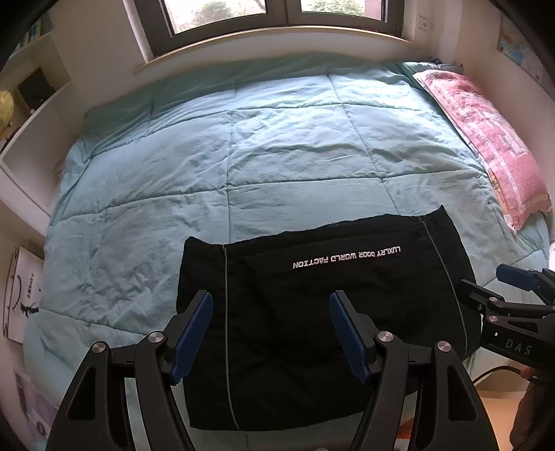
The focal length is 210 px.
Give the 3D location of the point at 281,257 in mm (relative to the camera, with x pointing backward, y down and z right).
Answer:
(-317, 29, 13)

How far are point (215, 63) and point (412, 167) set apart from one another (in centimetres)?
81.5

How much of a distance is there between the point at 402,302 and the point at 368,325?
254 mm

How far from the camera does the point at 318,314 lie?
0.906 feet

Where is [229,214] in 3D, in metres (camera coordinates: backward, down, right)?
(-0.450, -0.050, -0.091)

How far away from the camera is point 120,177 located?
510 mm

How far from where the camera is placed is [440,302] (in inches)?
10.49

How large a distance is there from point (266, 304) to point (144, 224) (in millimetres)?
350

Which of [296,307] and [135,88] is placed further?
[135,88]

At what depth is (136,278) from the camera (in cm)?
38.4

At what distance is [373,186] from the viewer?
1.487 feet

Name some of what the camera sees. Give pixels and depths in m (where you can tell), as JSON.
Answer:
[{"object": "black garment", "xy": [323, 312], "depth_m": 0.276}, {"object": "pink pillow", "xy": [486, 139]}, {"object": "window sill", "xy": [277, 29]}, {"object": "light teal quilt", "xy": [278, 149], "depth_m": 0.515}]

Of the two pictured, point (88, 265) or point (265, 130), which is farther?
point (265, 130)

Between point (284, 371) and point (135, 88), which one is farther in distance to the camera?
point (135, 88)

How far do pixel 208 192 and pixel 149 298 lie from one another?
266mm

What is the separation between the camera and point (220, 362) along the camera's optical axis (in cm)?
25.6

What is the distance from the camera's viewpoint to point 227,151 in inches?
20.54

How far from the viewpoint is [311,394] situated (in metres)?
0.234
